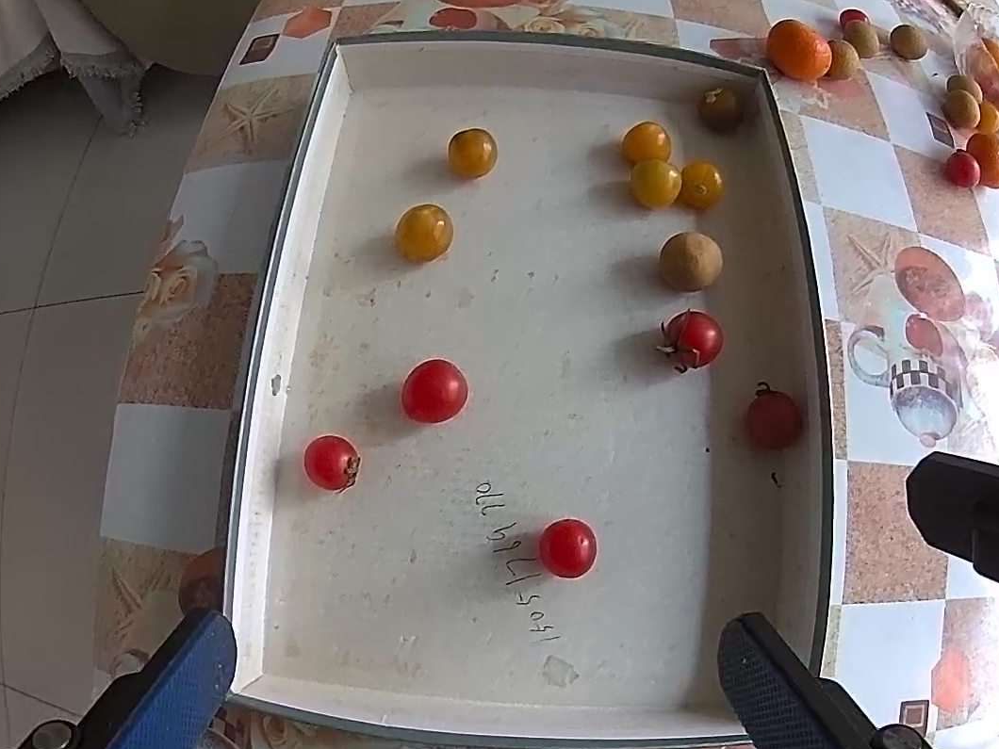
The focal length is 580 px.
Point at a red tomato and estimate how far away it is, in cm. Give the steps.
Location: (433, 392)
Edge pixels: (401, 391), (467, 391)
Apparent size = 467 - 401 = 66 px
Real size ~ 2.3 cm
Distance from the camera = focal length * real size / apparent size = 580 * 2.3 / 66 = 20.2 cm
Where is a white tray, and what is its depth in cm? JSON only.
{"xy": [371, 604], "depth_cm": 20.9}
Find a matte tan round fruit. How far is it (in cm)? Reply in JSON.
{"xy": [691, 260], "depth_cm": 20.5}
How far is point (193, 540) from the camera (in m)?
0.221
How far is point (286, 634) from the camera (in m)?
0.210
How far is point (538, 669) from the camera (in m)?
0.202
